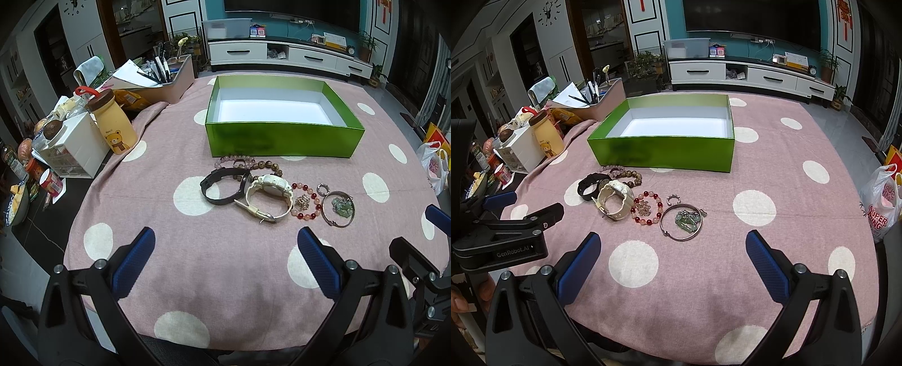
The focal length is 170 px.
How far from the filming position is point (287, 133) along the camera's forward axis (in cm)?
24.9

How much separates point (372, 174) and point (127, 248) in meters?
0.389

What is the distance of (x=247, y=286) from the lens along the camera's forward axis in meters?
0.178

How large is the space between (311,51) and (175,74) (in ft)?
5.776

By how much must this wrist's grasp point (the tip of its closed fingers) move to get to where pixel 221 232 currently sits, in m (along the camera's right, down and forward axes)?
(-0.004, 0.036, 0.093)

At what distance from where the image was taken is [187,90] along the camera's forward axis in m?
0.481

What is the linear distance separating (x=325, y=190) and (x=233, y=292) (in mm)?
203

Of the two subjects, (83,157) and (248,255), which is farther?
(83,157)

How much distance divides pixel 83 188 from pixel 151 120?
0.242 meters

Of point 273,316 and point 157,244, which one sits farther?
point 157,244

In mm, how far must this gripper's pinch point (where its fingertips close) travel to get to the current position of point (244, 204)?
118

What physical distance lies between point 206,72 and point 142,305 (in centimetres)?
201.1

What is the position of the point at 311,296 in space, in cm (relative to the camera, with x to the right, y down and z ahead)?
(10.8, 14.6, 15.8)

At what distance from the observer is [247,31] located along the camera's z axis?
1.276 metres

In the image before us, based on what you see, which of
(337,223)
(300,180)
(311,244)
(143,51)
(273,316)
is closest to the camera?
(311,244)

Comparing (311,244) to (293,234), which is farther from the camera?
(293,234)

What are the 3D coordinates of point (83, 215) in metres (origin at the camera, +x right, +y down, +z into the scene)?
(-0.254, 0.066, 0.227)

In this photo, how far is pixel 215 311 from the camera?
16.1cm

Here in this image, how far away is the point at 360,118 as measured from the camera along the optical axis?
35.7 centimetres

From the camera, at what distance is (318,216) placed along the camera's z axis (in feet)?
0.726

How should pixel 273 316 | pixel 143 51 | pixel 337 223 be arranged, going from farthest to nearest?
pixel 143 51
pixel 337 223
pixel 273 316

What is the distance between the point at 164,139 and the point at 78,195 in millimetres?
239

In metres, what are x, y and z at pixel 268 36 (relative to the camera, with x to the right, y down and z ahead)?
(0.494, -1.614, 1.426)

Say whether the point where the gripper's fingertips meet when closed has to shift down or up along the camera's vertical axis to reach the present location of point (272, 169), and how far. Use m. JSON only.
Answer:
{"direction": "up", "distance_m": 0.050}

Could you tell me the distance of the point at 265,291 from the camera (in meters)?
0.172

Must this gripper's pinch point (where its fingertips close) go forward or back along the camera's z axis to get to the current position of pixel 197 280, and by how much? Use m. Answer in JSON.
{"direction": "forward", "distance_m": 0.056}

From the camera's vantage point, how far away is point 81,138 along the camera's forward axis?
25.9cm
